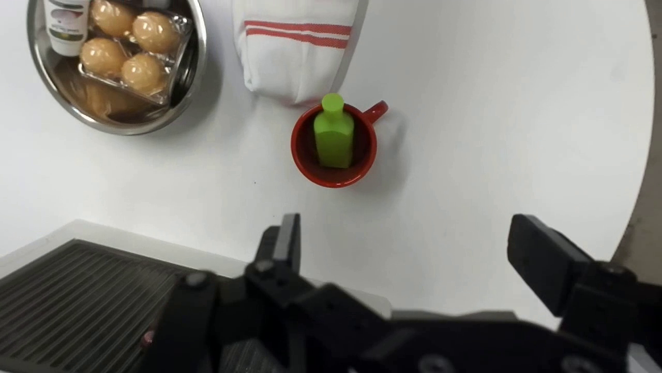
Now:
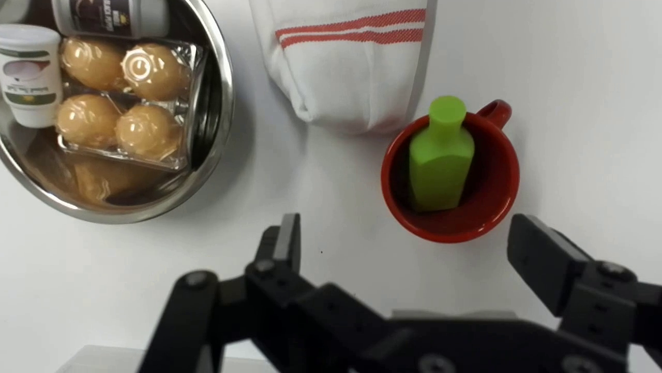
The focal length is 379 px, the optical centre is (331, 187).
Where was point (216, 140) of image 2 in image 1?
[190, 89]
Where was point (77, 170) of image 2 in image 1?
[89, 90]
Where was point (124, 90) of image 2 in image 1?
[130, 38]
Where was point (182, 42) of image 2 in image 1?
[178, 14]
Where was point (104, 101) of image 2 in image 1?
[116, 45]
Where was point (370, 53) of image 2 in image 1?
[305, 51]
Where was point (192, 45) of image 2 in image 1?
[184, 19]
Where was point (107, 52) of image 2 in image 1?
[124, 12]
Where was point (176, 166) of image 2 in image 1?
[160, 101]
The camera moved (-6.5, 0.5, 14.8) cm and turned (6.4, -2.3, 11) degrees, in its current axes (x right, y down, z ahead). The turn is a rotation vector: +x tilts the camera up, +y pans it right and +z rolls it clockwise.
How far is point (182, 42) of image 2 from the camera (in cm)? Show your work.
In image 1: (178, 14)
Lens distortion: small
Corrected for the turn = (178, 14) rotated by (-6.4, 2.3, -11) degrees = (176, 94)
Parallax in y = 94 - 42 = 52 px
Pixels from centre = 94 - 187 = -93 px
Depth = (focal length * move down - pixels from centre * move ahead) / parallax = (379 * 0.5 - (-93) * 14.8) / 52 = (189.5 - (-1376.4)) / 52 = 1565.9 / 52 = 30.1 cm
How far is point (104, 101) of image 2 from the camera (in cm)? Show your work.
In image 1: (116, 45)
Lens distortion: small
Corrected for the turn = (116, 45) rotated by (-6.4, 2.3, -11) degrees = (123, 133)
Parallax in y = 133 - 101 = 32 px
Pixels from centre = 133 - 187 = -54 px
Depth = (focal length * move down - pixels from centre * move ahead) / parallax = (379 * 0.5 - (-54) * 14.8) / 32 = (189.5 - (-799.2)) / 32 = 988.7 / 32 = 30.9 cm
